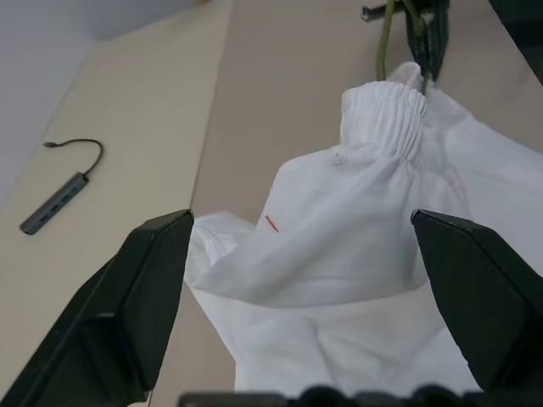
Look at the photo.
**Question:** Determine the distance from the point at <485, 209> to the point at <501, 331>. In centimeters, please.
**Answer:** 24.1

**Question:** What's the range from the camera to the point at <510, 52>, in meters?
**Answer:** 0.348

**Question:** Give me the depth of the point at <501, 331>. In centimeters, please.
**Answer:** 6.6

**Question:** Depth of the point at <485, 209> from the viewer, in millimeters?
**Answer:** 268

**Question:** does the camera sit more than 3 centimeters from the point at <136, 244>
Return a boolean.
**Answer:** True

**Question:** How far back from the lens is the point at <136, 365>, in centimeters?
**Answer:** 6.5

